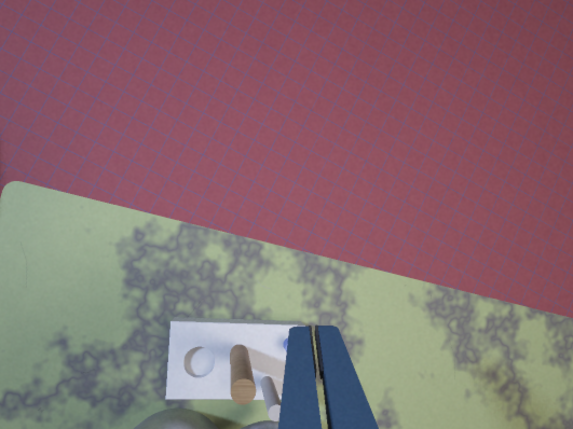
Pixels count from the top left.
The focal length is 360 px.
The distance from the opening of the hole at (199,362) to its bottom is 5 millimetres.
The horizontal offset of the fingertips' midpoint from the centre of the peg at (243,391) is 44 millimetres.
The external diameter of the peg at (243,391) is 12 millimetres.
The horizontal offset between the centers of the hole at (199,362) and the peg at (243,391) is 26 millimetres.
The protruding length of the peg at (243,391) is 68 millimetres.
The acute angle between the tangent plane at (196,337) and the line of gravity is 90°.
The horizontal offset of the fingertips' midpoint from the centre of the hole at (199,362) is 62 millimetres.
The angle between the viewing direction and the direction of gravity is 12°.
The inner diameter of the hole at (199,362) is 20 millimetres.
